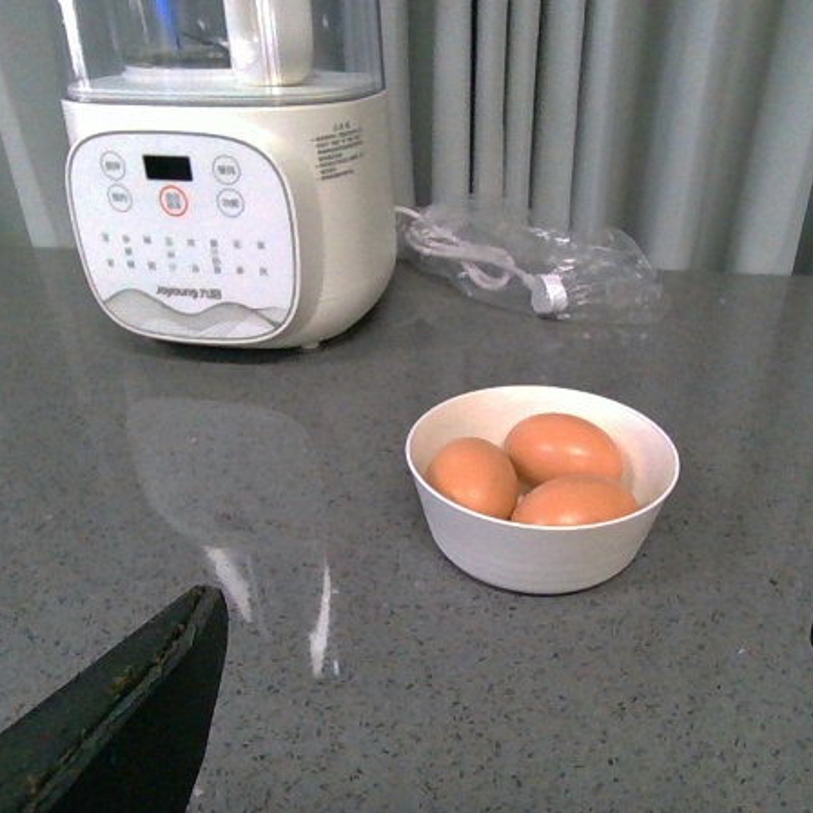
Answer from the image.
In the camera's frame, what displacement brings the white bowl seen at (x=521, y=558) to where the topmost egg seen at (x=548, y=445) is? Give left/right, up/down and forward/back. Report lengths in millimeters. No need to be exact. Use signs: + is right and down and forward. Answer in JSON.
Answer:
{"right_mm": 18, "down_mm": -44, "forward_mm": 52}
Check this for me: is the white bowl seen at (x=521, y=558) wider than 60 mm? Answer in JSON.
Answer:
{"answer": true}
